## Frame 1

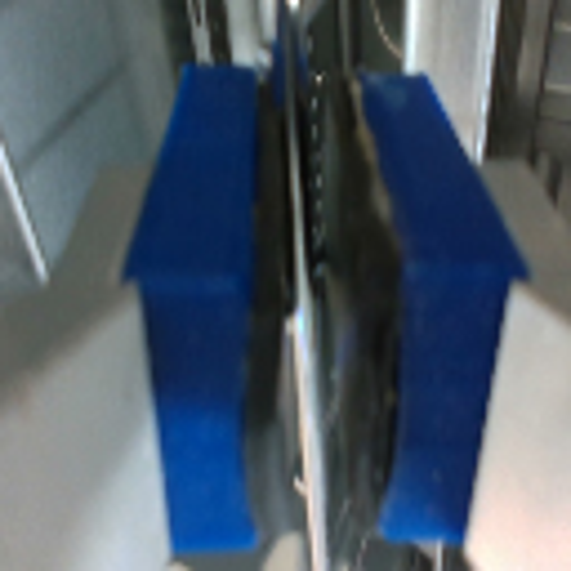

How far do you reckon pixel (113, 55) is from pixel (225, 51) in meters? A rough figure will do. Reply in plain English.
It comes to 0.04 m.

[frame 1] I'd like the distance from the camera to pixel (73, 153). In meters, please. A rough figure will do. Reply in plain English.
Around 0.13 m.

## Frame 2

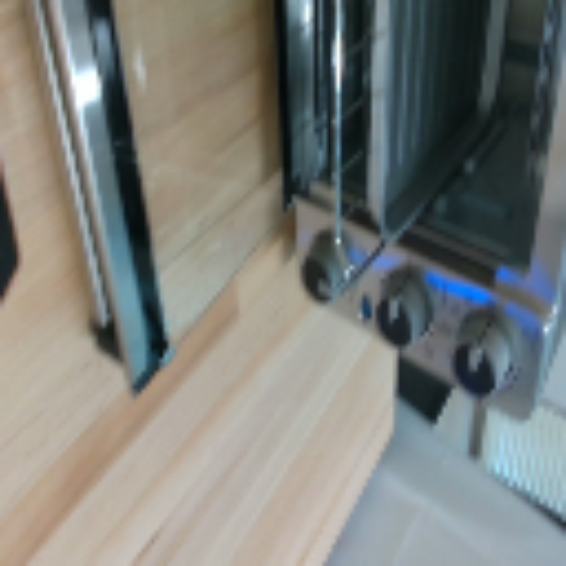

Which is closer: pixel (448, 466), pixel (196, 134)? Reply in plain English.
Pixel (196, 134) is nearer.

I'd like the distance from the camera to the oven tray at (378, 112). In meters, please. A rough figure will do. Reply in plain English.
The oven tray at (378, 112) sits about 0.34 m away.

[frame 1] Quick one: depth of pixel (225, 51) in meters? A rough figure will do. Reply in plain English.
Approximately 0.17 m.

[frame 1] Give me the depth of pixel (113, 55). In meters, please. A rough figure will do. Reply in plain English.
About 0.14 m.

